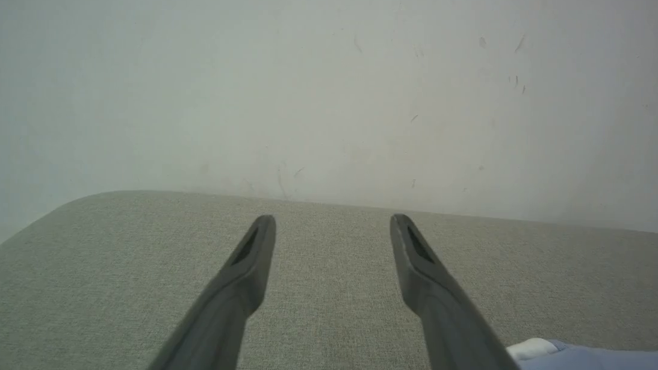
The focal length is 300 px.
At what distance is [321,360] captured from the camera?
21.9cm

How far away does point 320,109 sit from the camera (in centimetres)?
52.9

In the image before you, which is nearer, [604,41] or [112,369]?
[112,369]

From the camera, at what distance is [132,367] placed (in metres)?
0.208

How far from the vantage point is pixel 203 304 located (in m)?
0.069

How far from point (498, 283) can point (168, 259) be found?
13.57 inches

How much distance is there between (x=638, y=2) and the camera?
0.424 meters

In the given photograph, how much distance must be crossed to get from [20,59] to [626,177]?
3.847 feet

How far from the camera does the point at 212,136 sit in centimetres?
56.1

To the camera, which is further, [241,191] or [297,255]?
[241,191]

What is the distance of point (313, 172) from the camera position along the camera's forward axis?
23.14 inches

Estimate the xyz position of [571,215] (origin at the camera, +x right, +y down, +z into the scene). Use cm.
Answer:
(52.7, 6.6, 61.1)

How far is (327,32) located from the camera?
1.540 feet

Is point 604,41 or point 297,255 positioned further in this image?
point 604,41

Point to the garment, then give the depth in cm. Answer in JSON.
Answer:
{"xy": [622, 369], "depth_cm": 20.5}

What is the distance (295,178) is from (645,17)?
67.1 centimetres

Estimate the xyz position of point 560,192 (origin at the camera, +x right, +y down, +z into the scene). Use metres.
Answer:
(0.483, 0.016, 0.586)

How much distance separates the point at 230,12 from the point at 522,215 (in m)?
0.680
